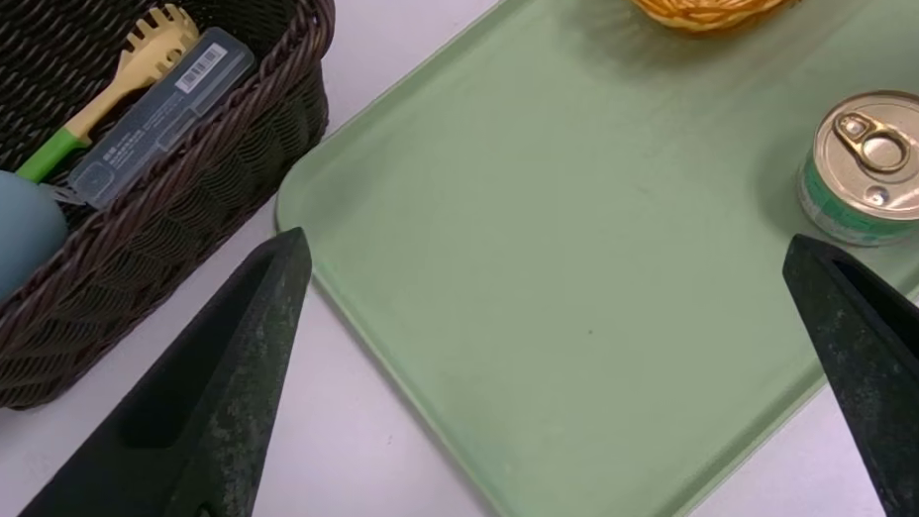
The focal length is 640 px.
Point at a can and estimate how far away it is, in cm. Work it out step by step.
Location: (887, 169)
Edges: (858, 244), (917, 95)
Apparent span = sqrt((917 - 858)^2 + (244 - 95)^2) = 160 px
Actual span ≈ 7.2 cm
Distance from the camera = focal length * actual span / apparent span = 640 * 7.2 / 160 = 28.8 cm
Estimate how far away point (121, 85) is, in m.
0.382
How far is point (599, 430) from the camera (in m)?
0.296
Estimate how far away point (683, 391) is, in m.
0.296
